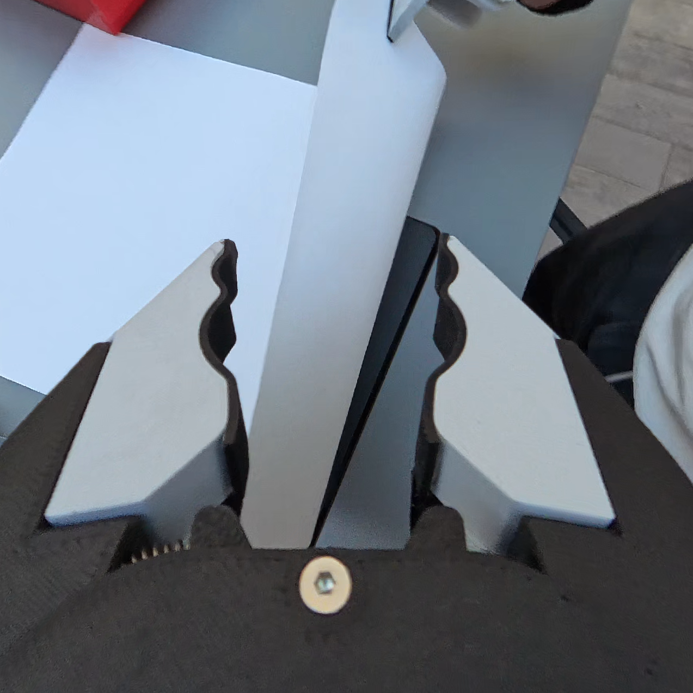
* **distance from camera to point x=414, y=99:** 23.3 cm.
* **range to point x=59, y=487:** 6.8 cm.
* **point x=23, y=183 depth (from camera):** 31.5 cm.
